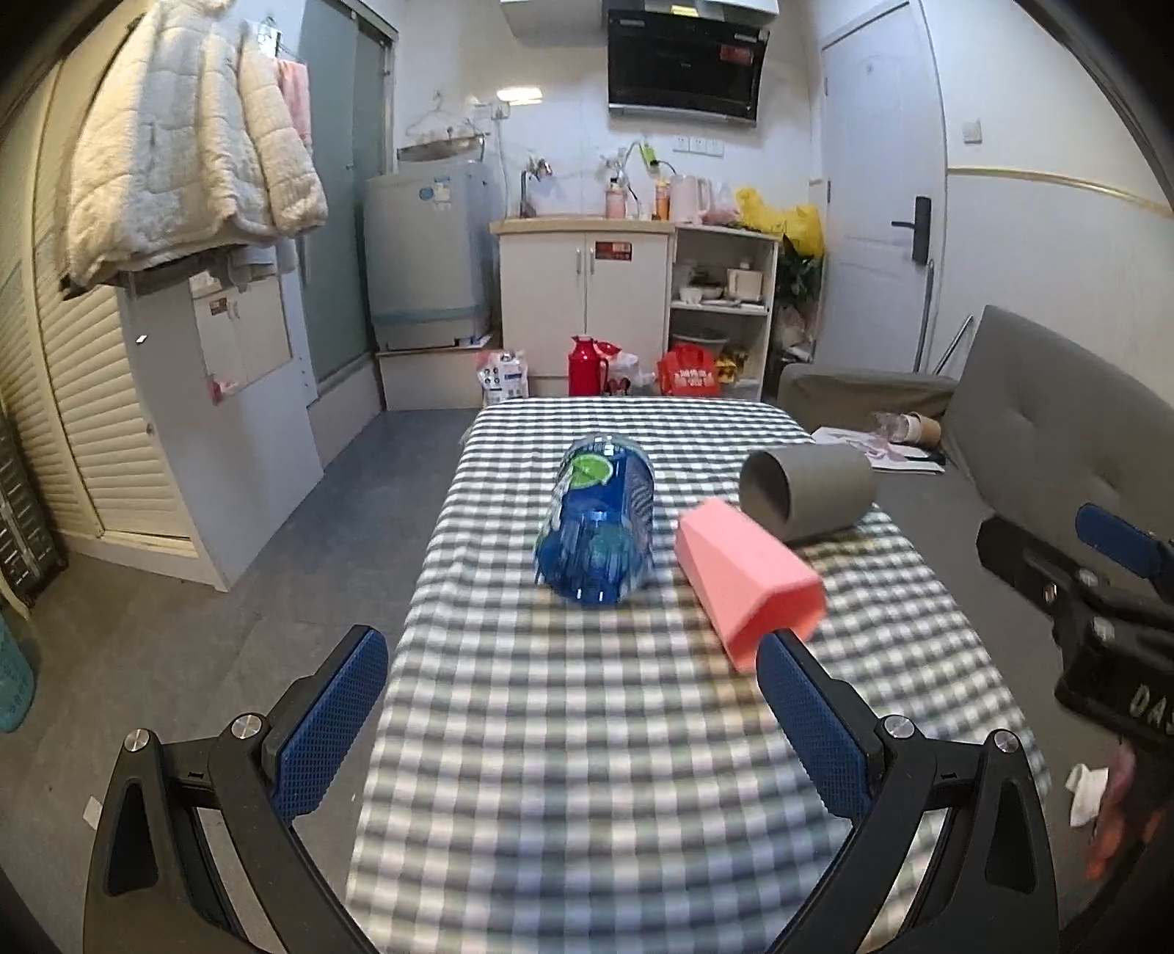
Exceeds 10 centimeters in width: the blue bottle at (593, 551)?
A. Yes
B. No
B
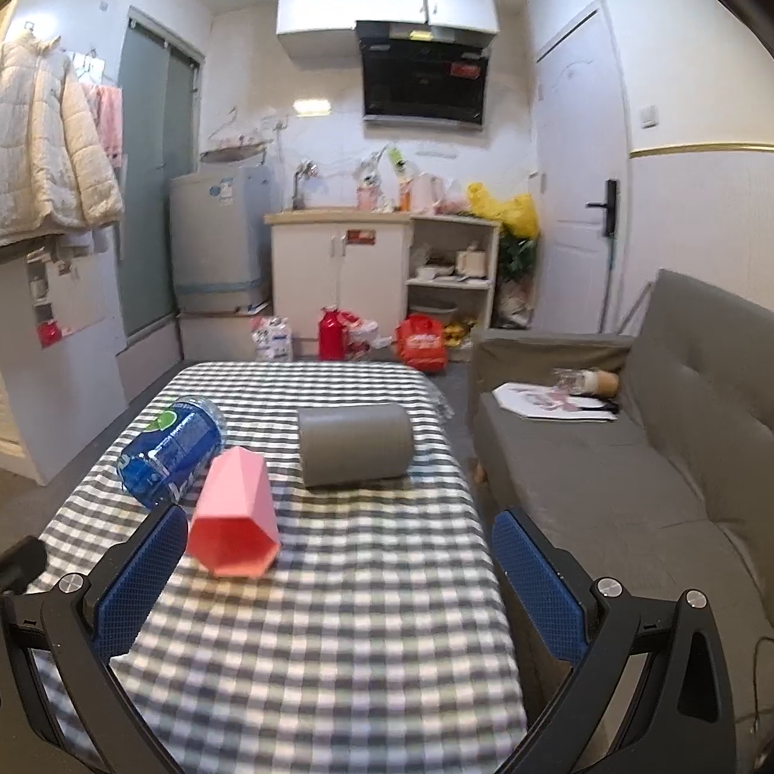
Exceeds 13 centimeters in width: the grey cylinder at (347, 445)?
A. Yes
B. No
B
